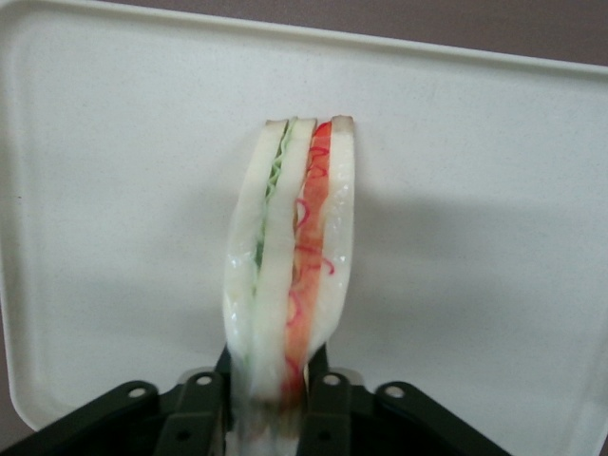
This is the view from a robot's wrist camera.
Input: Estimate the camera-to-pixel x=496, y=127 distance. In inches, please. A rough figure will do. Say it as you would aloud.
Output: Eight inches
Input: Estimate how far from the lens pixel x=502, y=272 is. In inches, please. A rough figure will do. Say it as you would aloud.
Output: Eight inches
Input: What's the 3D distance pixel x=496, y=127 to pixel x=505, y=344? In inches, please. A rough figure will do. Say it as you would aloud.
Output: Five inches
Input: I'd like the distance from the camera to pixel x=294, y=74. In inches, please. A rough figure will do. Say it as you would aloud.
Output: Eight inches
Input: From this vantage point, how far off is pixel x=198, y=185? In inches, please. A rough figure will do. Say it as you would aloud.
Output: Eight inches
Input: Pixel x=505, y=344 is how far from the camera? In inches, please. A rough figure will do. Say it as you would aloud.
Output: Nine inches
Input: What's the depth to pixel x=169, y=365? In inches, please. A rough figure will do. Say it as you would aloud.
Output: Nine inches
